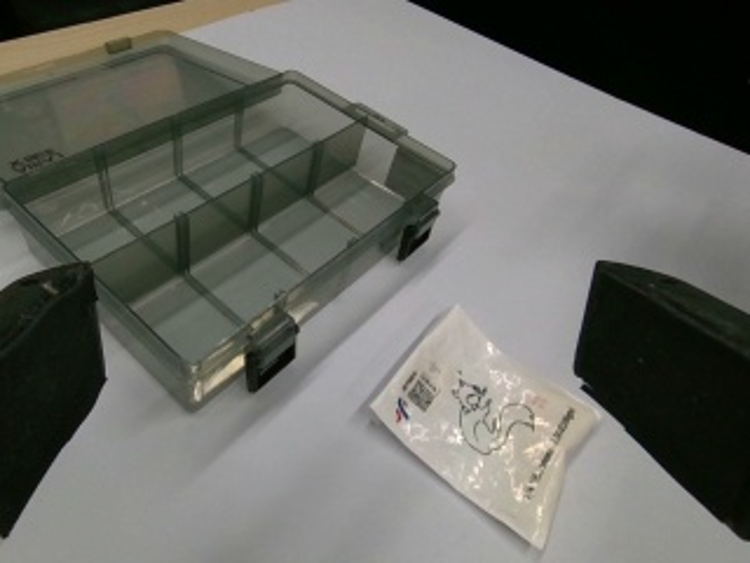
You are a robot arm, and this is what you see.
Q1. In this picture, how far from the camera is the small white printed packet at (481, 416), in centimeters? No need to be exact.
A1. approximately 23 cm

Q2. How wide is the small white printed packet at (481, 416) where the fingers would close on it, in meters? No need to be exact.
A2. approximately 0.08 m

